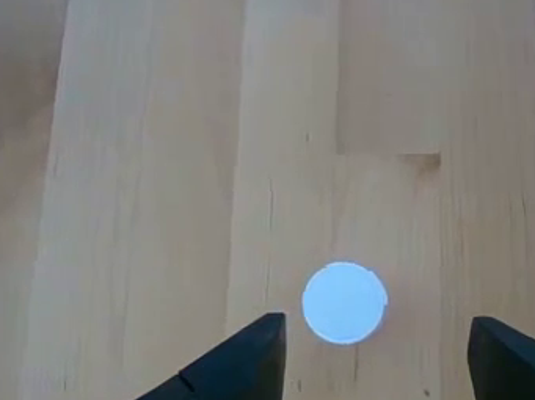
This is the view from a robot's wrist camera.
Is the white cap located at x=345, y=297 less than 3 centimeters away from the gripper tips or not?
no

